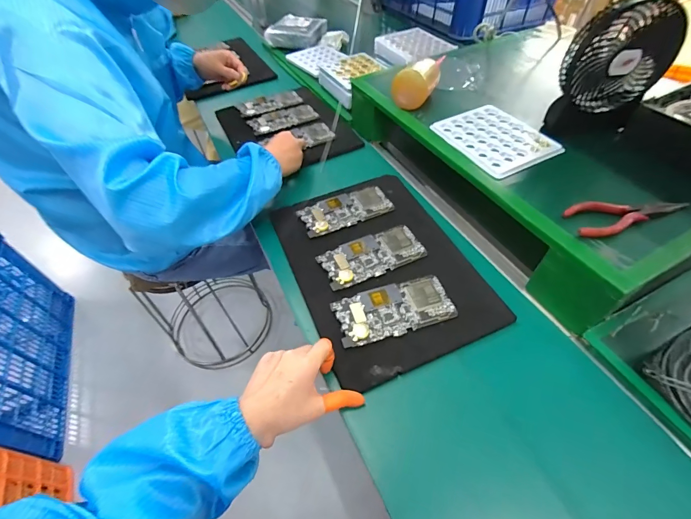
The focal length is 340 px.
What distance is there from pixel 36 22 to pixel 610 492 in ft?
2.560

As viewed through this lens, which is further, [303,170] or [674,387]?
[303,170]

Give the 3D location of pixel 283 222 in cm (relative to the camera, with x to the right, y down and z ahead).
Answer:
(-10.6, -6.2, 57.5)

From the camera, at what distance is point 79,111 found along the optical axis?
0.393 meters

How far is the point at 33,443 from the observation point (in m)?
0.965

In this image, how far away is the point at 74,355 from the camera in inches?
47.04

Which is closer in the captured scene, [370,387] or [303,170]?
[370,387]

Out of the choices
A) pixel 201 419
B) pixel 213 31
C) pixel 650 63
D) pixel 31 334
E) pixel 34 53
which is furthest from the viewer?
pixel 213 31

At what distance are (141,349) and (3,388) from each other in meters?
0.361

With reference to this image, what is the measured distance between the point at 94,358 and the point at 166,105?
1.068m

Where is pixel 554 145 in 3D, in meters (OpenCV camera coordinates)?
(0.313, -0.171, 0.507)

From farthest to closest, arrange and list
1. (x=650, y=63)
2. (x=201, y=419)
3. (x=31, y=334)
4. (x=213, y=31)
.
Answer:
(x=213, y=31)
(x=31, y=334)
(x=650, y=63)
(x=201, y=419)

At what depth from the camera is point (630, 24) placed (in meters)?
0.428

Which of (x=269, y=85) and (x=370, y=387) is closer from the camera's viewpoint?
(x=370, y=387)

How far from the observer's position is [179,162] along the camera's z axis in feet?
1.406

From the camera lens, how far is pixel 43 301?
1205 mm

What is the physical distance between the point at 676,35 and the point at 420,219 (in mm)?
399

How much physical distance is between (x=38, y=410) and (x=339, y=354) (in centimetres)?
118.3

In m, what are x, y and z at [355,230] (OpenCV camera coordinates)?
(0.016, -0.047, 0.551)

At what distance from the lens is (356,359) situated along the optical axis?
0.416m

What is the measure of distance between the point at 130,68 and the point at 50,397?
115.7 cm

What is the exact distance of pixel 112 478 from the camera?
299 millimetres

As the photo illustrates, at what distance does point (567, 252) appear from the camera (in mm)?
394
